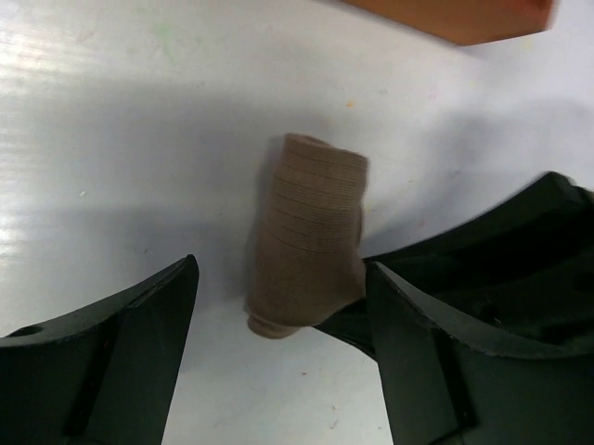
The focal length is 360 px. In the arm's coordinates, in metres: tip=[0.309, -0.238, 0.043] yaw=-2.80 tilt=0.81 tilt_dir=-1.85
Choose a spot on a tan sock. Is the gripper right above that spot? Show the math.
Tan sock: pixel (310, 269)
Going straight down, the gripper lands at: (281, 267)
Gap right in the picture ≈ 0.007 m
Gap up in the picture ≈ 0.002 m
Picture right, in the arm's axes = (cos(yaw), sin(yaw)) = (cos(-2.80), sin(-2.80)) = (-0.942, -0.335)
Picture up, in the arm's axes = (-sin(yaw), cos(yaw)) = (0.335, -0.942)
Move = gap right · picture right + gap up · picture up = 0.007 · (-0.942, -0.335) + 0.002 · (0.335, -0.942) = (-0.006, -0.004) m
New position = tip + move = (0.309, -0.238) + (-0.006, -0.004) = (0.303, -0.242) m
Length of the move = √((-0.006)² + (-0.004)²) = 0.007 m
Lined up (within 0.02 m)? 0.007 < 0.02, so yes
